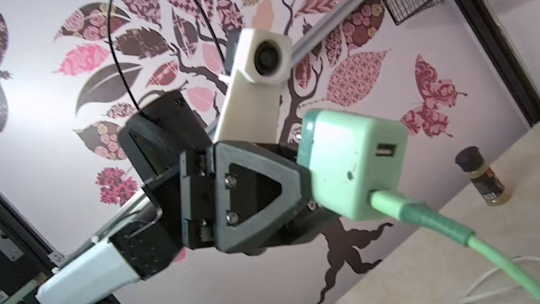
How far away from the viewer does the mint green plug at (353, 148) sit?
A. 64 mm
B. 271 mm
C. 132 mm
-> C.
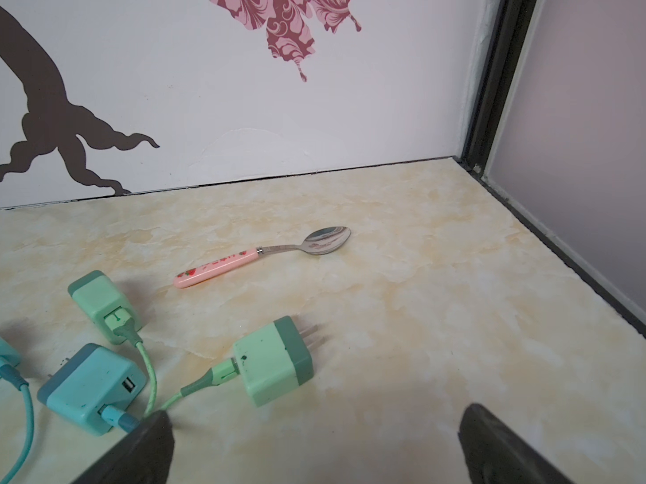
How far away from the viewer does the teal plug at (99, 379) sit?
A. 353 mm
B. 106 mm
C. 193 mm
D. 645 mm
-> C.
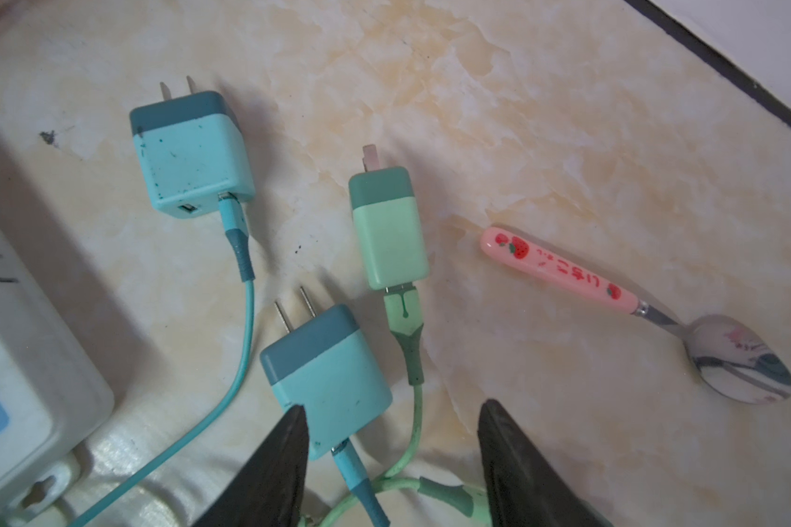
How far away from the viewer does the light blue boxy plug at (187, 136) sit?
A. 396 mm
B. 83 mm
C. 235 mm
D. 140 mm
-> D.
